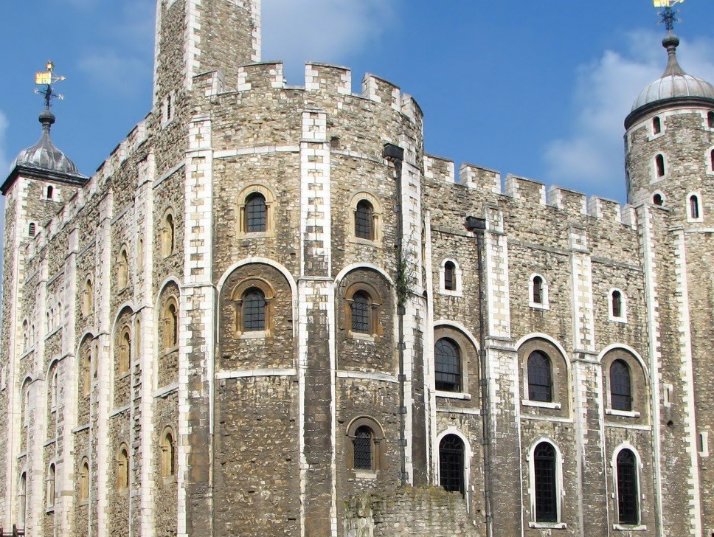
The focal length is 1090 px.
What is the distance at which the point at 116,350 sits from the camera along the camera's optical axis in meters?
32.8

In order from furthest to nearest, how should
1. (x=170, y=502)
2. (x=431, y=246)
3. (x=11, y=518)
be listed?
(x=11, y=518)
(x=431, y=246)
(x=170, y=502)

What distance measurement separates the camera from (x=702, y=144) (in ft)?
134

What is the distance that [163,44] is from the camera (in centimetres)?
3329

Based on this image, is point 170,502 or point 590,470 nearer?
point 170,502

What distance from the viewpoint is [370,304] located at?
28.2 meters

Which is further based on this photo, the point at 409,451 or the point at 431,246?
the point at 431,246

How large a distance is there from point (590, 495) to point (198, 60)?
17943 mm

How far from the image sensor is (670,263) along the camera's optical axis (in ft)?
129

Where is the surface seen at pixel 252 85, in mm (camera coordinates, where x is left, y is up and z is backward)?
(2754, 4835, -29052)

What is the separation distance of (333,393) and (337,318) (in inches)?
76.2

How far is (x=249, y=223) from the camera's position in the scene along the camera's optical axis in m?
28.3

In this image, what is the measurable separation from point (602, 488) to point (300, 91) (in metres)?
16.0

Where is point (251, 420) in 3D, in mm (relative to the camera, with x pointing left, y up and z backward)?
(2578, -3736, -26742)

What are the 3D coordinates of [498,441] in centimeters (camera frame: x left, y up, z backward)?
(-426, -522, -3281)

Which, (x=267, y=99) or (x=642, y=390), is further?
(x=642, y=390)

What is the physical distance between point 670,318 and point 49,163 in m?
26.4

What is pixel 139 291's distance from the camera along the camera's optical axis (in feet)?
99.5

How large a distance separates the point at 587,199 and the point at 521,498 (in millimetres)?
11289

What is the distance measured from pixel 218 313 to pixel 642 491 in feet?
54.5

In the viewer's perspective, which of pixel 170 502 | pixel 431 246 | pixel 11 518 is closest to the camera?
pixel 170 502

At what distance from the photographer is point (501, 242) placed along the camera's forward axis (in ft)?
114

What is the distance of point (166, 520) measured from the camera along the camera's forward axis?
27313 mm
